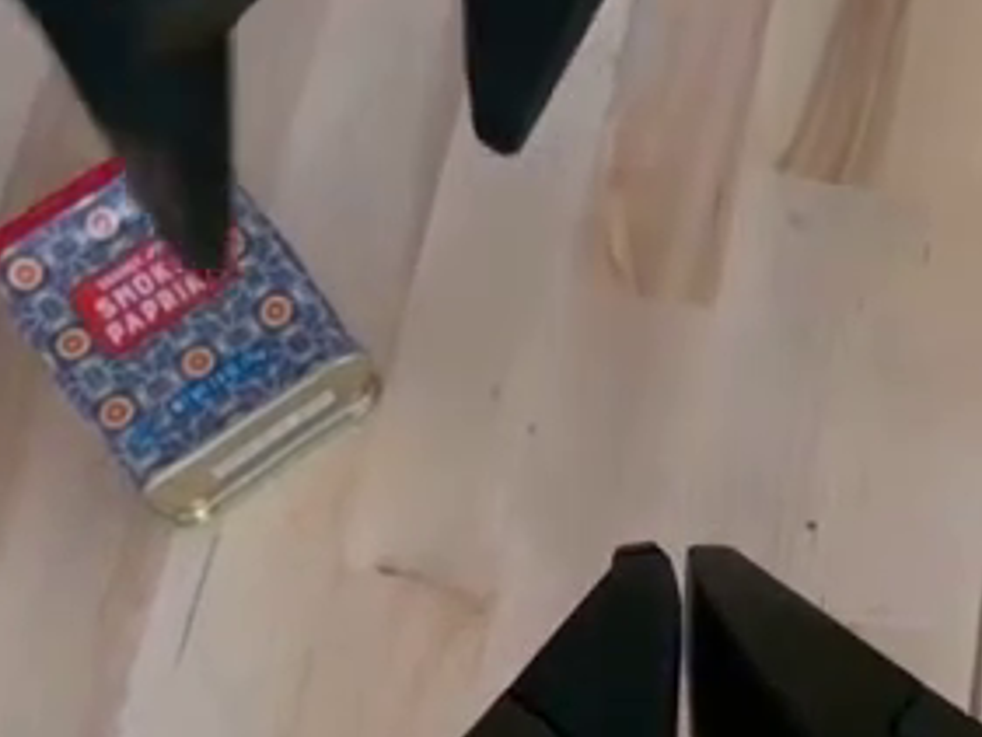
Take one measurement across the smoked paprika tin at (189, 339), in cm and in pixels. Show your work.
Physical span ≈ 8.6 cm
Opposite edges: (80, 180), (276, 465)
Span in pixels = √((276 − 80)² + (465 − 180)²) = 346 px
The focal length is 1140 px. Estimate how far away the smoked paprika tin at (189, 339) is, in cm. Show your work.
Distance = focal length × physical span ÷ span in pixels = 1140 × 8.6 ÷ 346 = 28.3 cm
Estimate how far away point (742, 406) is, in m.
0.325
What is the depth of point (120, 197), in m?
0.284
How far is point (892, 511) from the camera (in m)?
0.320
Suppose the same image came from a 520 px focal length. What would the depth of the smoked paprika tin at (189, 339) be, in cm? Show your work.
Distance = focal length × physical span ÷ span in pixels = 520 × 8.6 ÷ 346 = 12.9 cm
